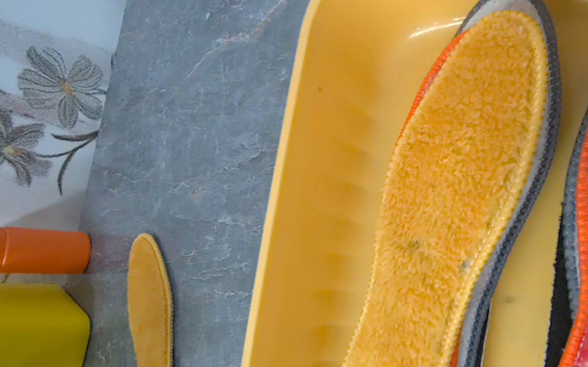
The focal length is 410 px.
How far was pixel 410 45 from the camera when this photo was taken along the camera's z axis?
258mm

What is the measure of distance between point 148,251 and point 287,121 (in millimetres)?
301

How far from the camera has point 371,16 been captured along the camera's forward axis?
0.247 meters

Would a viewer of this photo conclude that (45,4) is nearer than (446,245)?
No

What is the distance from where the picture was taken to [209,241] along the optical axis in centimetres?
40.8

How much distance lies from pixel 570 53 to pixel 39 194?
70.8cm

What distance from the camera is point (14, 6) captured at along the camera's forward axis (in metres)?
0.627

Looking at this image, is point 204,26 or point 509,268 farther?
point 204,26

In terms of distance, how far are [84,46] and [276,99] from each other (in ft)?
1.460

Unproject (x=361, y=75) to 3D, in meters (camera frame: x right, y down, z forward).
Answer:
(0.045, -0.064, 0.261)

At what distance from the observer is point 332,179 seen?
10.08 inches

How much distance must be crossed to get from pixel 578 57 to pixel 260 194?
0.252 m

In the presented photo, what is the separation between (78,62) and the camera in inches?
26.91

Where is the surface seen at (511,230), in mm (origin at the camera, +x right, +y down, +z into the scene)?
(107, 21, 184)

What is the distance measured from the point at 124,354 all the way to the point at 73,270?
6.37 inches

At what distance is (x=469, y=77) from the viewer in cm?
20.2

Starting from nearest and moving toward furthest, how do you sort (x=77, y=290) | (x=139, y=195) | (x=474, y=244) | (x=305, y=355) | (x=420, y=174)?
(x=474, y=244) → (x=420, y=174) → (x=305, y=355) → (x=139, y=195) → (x=77, y=290)

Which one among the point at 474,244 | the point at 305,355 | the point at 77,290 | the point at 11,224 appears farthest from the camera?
the point at 11,224

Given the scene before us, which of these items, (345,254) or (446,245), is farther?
(345,254)

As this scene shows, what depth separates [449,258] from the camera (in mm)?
186

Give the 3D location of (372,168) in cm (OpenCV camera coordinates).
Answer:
(5.4, -0.9, 26.7)

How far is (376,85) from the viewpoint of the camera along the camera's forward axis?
0.874ft

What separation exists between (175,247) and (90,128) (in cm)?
34.8
